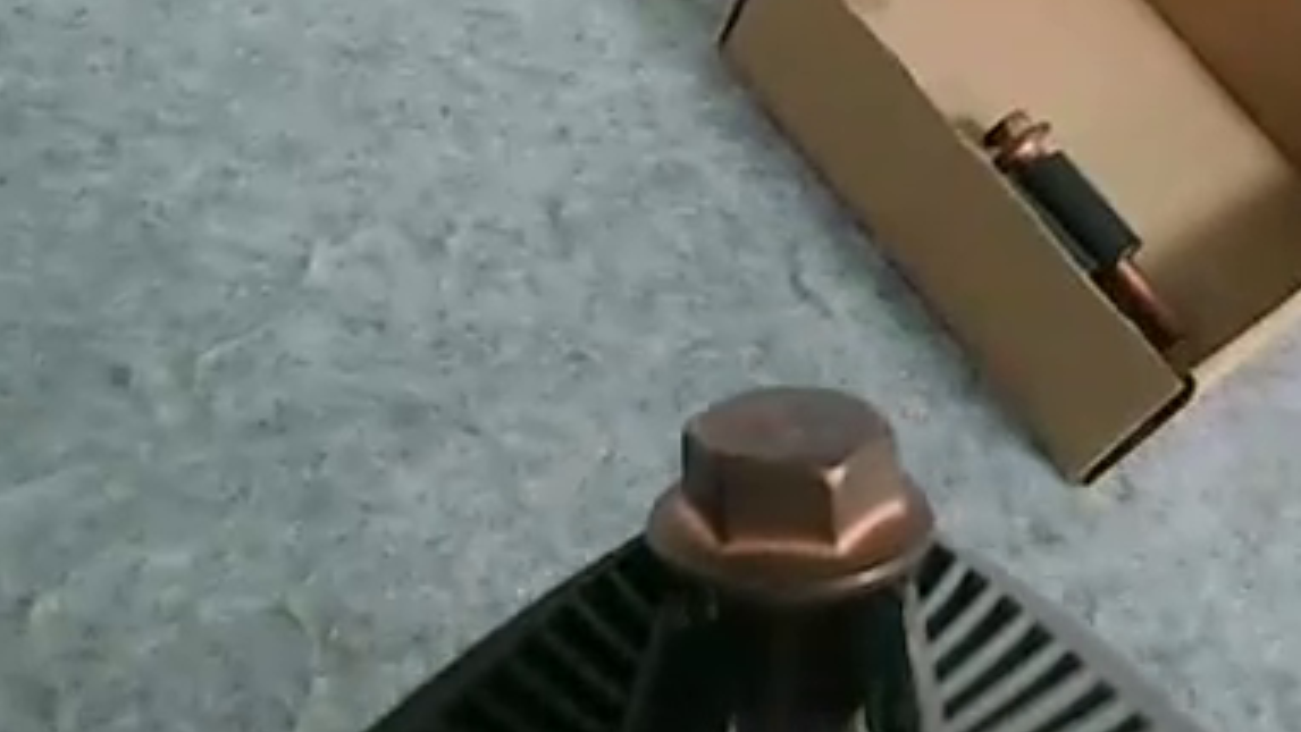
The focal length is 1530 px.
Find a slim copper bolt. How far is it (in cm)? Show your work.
Location: (1074, 209)
Endpoints: (1001, 121), (1180, 331)
Apparent span = √((1180 − 1001)² + (331 − 121)²) = 276 px
True span ≈ 7.5 cm
Distance from the camera = focal length × true span ÷ apparent span = 1530 × 7.5 ÷ 276 = 41.6 cm
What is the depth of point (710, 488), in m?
0.120
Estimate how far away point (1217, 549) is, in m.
0.388
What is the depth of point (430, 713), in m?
0.101
